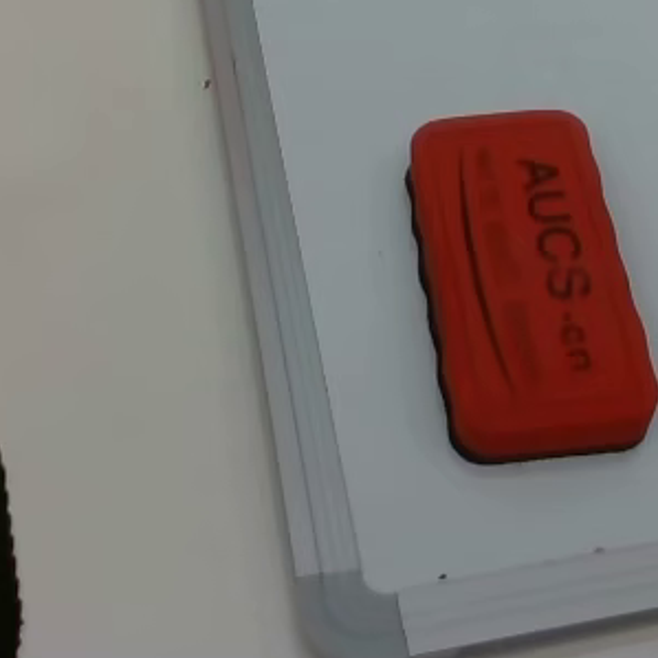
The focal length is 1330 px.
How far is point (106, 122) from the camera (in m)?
0.455
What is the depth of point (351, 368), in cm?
40.2
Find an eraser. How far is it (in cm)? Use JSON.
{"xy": [533, 320], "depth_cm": 38.9}
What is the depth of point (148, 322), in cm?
40.8
